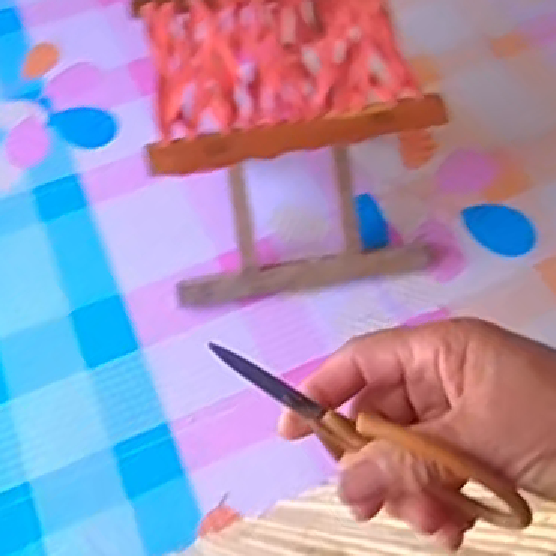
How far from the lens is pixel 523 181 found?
106.7cm

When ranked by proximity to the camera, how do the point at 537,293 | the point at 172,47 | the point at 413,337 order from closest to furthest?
the point at 413,337 → the point at 172,47 → the point at 537,293

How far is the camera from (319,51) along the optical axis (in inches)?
33.17

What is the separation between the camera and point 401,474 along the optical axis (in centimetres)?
30.7

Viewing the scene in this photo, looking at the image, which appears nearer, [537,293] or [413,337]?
[413,337]

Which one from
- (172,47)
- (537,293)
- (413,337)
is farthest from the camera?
(537,293)

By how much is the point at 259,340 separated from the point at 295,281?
0.076 metres

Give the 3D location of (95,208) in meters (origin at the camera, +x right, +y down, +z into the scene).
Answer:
(-0.217, -0.086, 1.036)

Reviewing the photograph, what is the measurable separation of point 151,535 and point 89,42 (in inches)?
26.28

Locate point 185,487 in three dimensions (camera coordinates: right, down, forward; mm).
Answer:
(-89, 196, 878)

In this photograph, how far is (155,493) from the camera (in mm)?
875

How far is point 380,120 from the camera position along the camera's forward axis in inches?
31.47

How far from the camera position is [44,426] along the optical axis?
912 millimetres

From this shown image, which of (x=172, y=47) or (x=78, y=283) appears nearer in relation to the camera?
(x=172, y=47)

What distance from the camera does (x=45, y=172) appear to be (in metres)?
1.063

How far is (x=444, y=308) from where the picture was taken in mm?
964

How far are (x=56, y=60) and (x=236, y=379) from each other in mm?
539

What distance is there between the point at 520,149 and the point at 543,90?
0.335ft

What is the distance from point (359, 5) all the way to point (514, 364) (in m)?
0.640

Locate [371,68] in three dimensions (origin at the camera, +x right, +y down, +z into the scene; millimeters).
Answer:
(91, -205, 824)

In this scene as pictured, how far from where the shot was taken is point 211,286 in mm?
960

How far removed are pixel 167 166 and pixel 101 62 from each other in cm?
45.4
